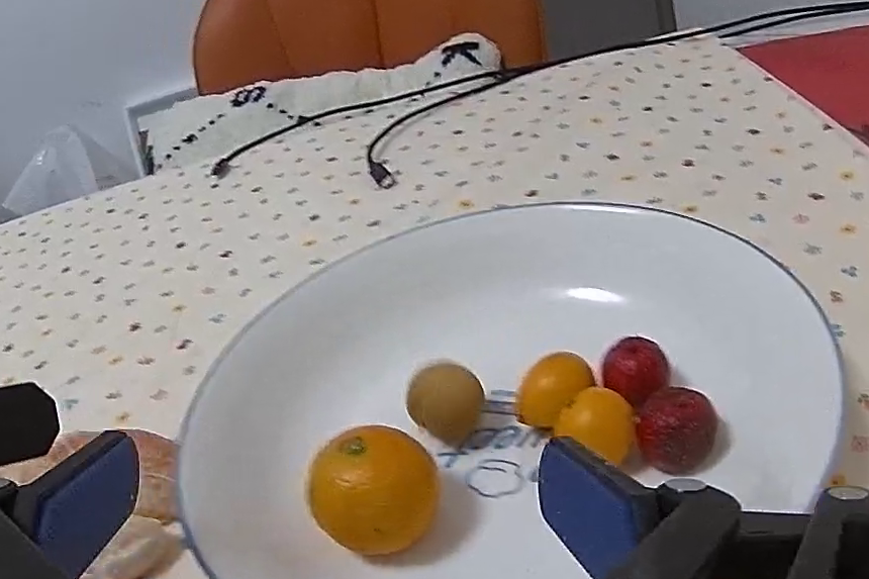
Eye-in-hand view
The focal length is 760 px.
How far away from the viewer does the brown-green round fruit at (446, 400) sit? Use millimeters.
239 millimetres
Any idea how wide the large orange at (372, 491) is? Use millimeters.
40 millimetres
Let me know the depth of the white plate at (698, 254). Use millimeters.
250 millimetres
